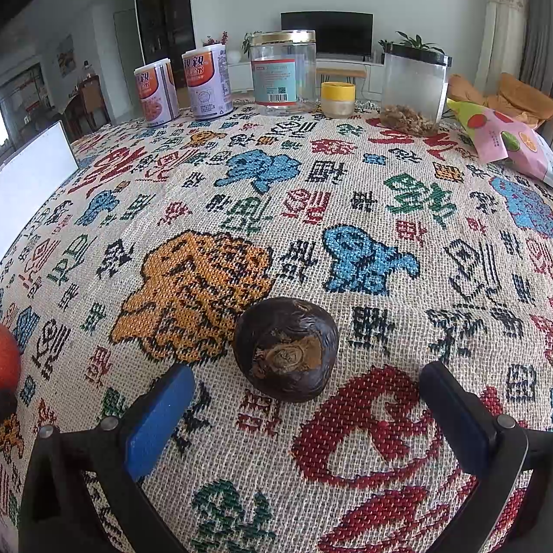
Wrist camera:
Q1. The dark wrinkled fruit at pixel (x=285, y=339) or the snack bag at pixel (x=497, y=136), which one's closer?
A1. The dark wrinkled fruit.

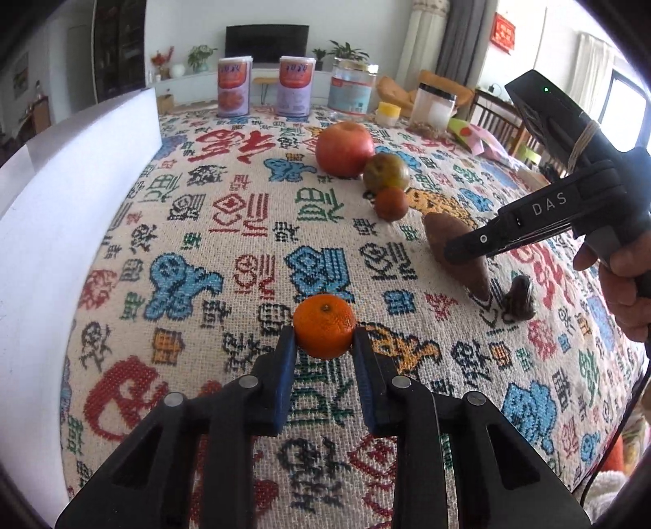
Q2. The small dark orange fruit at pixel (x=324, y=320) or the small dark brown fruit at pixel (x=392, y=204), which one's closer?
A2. The small dark orange fruit.

